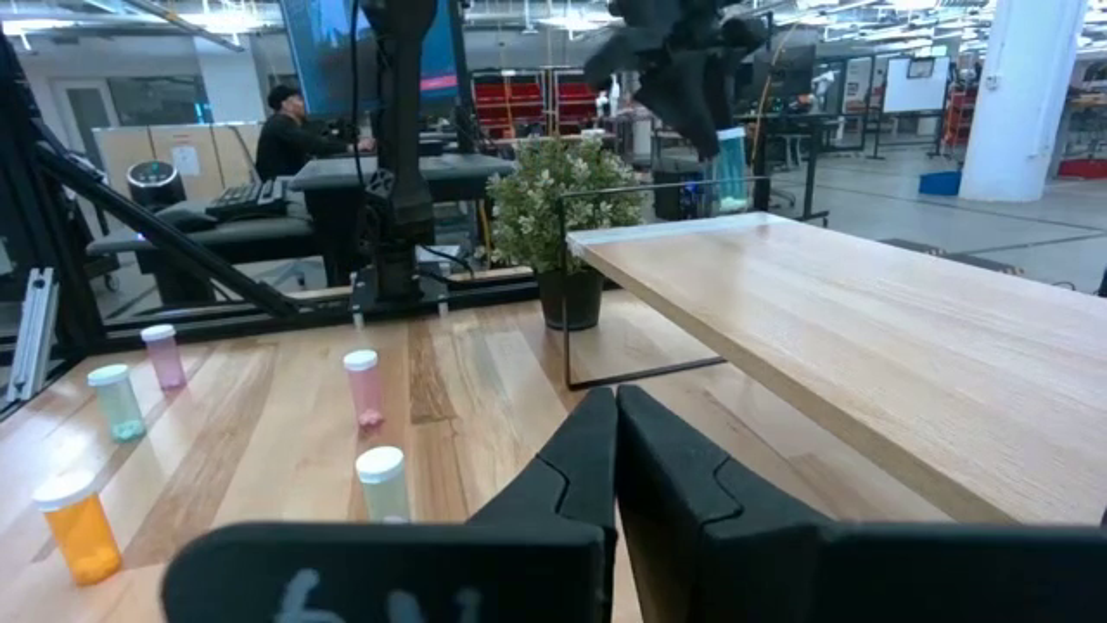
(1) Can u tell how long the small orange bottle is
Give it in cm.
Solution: I'd guess 6.4 centimeters.
